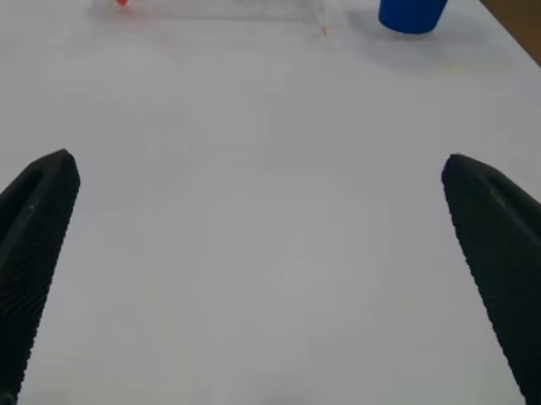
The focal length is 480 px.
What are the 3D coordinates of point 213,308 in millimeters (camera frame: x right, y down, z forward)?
(-31, 57, 258)

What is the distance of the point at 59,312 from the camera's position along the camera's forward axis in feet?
0.81

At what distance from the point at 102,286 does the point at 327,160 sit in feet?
0.59

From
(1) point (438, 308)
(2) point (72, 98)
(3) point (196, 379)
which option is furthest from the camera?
(2) point (72, 98)

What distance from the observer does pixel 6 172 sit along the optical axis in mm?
313

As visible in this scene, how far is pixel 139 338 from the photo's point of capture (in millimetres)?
241

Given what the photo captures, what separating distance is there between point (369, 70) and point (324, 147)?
128mm

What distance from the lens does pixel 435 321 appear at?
0.27m

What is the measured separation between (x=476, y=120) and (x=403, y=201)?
0.13 meters

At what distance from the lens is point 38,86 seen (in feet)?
1.27

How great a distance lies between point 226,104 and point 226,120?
0.02 meters

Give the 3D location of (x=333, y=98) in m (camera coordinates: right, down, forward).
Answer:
(0.053, -0.089, 0.409)

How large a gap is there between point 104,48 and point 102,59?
0.02 metres

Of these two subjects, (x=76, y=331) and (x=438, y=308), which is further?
(x=438, y=308)

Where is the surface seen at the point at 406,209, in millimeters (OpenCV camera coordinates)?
(89, 4, 323)

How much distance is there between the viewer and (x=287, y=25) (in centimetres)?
49.9

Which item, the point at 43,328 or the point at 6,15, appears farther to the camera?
the point at 6,15

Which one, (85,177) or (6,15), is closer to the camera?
(85,177)

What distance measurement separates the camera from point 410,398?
0.772ft

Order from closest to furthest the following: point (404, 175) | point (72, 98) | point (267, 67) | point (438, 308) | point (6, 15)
point (438, 308) < point (404, 175) < point (72, 98) < point (267, 67) < point (6, 15)

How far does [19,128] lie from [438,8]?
0.40m

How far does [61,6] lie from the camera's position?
0.50 meters

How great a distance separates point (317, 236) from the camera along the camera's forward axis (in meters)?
0.30
